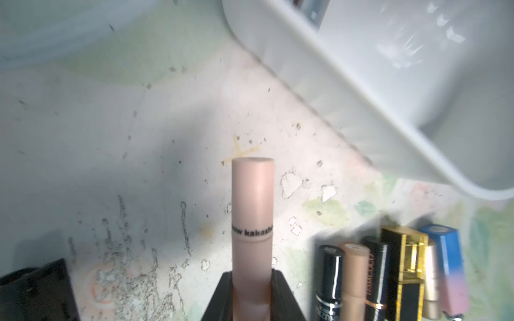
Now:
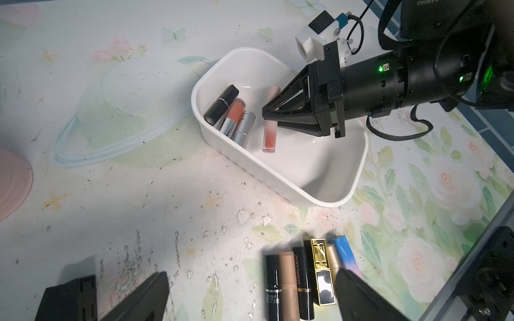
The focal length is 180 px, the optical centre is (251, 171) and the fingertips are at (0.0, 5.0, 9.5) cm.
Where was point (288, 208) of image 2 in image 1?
[367, 175]
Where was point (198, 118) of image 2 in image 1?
out of view
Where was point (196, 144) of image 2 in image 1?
[213, 38]
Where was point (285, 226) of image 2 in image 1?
[356, 203]
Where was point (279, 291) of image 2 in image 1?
[339, 306]
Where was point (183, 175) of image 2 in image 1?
[191, 103]
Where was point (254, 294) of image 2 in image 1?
[298, 296]
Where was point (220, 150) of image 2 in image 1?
[261, 55]
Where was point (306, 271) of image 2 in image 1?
[382, 278]
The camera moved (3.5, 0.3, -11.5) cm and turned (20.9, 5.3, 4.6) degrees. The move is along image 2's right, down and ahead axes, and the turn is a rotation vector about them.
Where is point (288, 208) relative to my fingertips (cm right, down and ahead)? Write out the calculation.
Match in image 1: (367, 175)
Lens distortion: small
Corrected for the turn = (367, 175) rotated by (-20.9, -5.3, -4.6) degrees = (354, 233)
Parallax in x = 354 - 288 = 66 px
Pixels from centre = 354 - 251 = 103 px
Depth = (focal length * move right - pixels from centre * move ahead) / parallax = (180 * 3.5 - 103 * (-11.5)) / 66 = (630 - (-1184.5)) / 66 = 1814.5 / 66 = 27.5 cm
Right of the camera: about 5.7 cm
Down from the camera: about 5.3 cm
Offset = (right, down, depth) - fingertips = (5.7, 5.3, 27.5) - (0.0, 5.0, 9.5) = (5.7, 0.3, 18.0) cm
Between the fingers? no
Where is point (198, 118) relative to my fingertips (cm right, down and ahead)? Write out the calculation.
Match in image 1: out of view, so can't triangulate
Estimated depth: about 22.2 cm
Right of the camera: about -6.5 cm
Down from the camera: about -6.1 cm
Offset = (right, down, depth) - fingertips = (-6.5, -6.1, 22.2) - (0.0, 5.0, 9.5) = (-6.5, -11.1, 12.7) cm
Between the fingers? no
